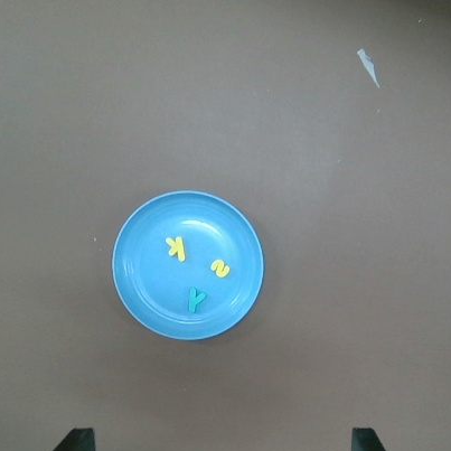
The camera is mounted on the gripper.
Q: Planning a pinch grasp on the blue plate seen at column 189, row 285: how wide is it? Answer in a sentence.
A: Edge to edge, the blue plate seen at column 189, row 285 spans 0.197 m.
